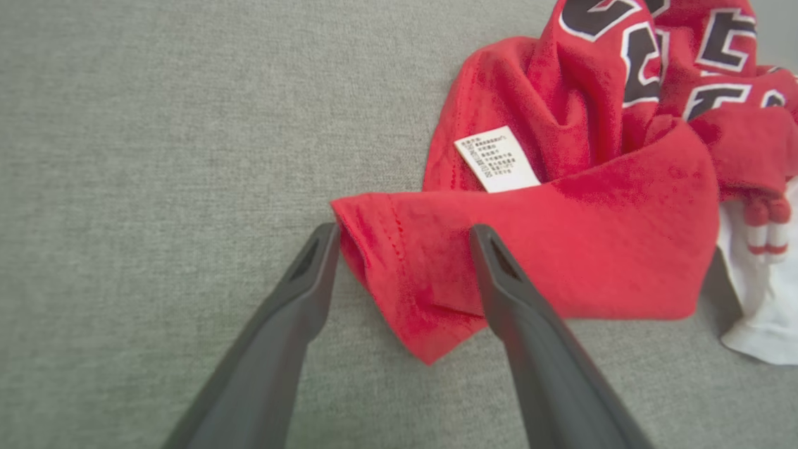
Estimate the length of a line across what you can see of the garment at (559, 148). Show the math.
Real span ≈ 13.7 cm
Edges: (479, 50), (692, 311)
Span in pixels = √((692 − 479)² + (311 − 50)²) = 337 px
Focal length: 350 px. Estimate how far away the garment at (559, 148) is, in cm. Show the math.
Distance = focal length × real span ÷ span in pixels = 350 × 13.7 ÷ 337 = 14.2 cm
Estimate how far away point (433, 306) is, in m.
0.110
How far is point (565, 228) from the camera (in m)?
0.123
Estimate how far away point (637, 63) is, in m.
0.147
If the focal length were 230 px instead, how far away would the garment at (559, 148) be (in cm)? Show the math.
Distance = focal length × real span ÷ span in pixels = 230 × 13.7 ÷ 337 = 9.4 cm
